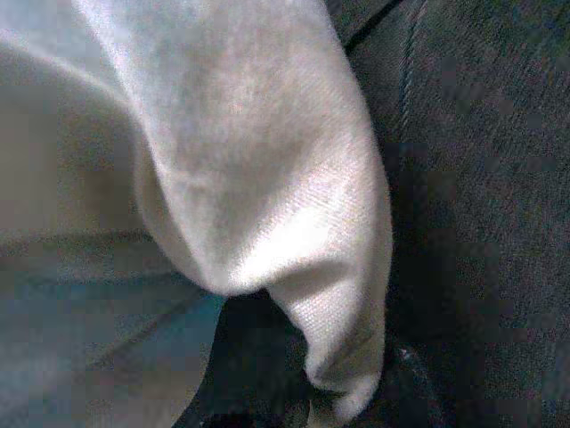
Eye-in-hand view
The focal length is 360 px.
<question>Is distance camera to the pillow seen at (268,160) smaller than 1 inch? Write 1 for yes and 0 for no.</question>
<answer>0</answer>
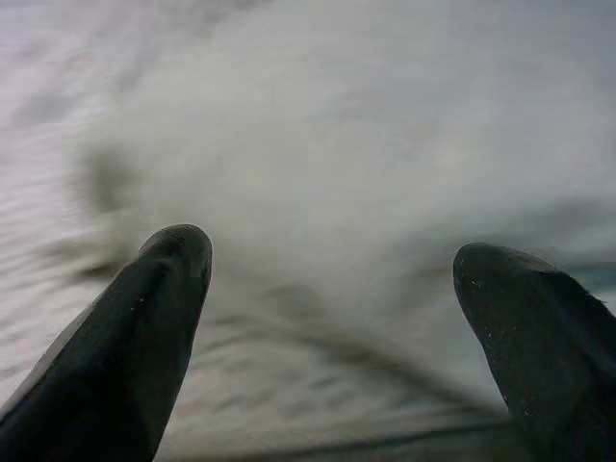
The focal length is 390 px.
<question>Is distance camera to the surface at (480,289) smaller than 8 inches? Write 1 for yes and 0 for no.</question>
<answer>1</answer>
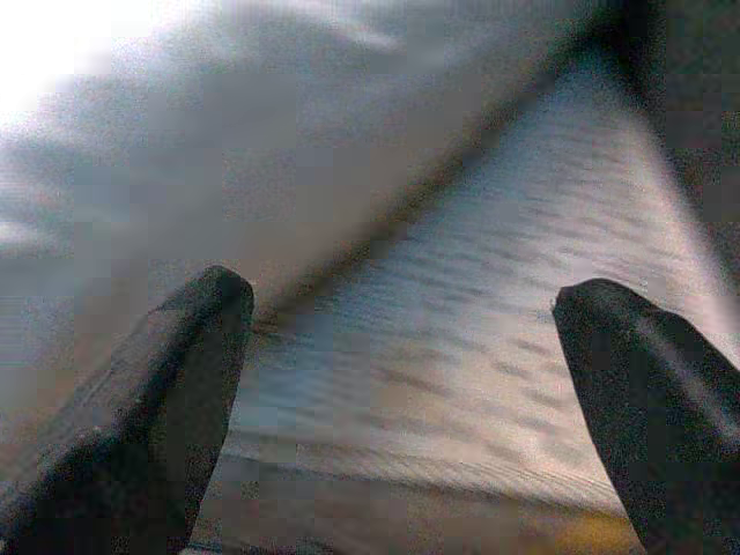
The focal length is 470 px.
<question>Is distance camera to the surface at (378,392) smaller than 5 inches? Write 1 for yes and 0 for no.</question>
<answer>0</answer>
